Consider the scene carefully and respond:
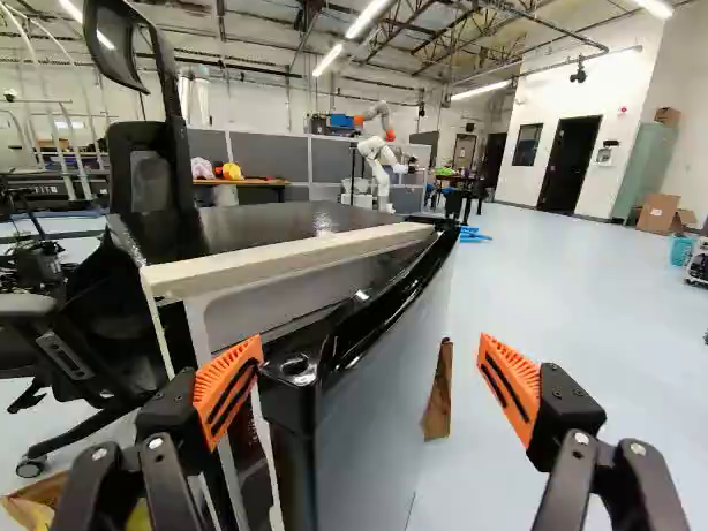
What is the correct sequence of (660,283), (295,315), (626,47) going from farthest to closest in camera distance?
(626,47) > (660,283) > (295,315)

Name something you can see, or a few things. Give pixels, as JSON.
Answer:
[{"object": "office chair", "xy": [151, 205]}]

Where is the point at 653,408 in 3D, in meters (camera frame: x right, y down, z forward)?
(1.339, 0.639, 1.084)

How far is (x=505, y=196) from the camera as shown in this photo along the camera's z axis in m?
6.965

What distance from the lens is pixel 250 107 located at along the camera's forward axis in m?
5.988

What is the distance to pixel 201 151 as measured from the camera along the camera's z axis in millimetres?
2677

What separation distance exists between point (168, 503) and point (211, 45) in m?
7.389

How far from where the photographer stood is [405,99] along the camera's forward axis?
6.844 meters

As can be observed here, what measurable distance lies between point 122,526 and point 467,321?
1848 mm

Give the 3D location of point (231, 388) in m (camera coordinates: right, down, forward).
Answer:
(-0.063, 0.064, 0.143)

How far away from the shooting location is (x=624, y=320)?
1805 mm

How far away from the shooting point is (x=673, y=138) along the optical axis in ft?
14.187

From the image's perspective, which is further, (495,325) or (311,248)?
(495,325)

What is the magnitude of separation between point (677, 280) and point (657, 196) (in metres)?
2.808

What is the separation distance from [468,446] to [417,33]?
24.939 feet

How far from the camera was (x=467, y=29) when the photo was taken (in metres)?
5.830

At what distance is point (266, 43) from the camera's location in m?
5.684

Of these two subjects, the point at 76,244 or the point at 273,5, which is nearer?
the point at 76,244
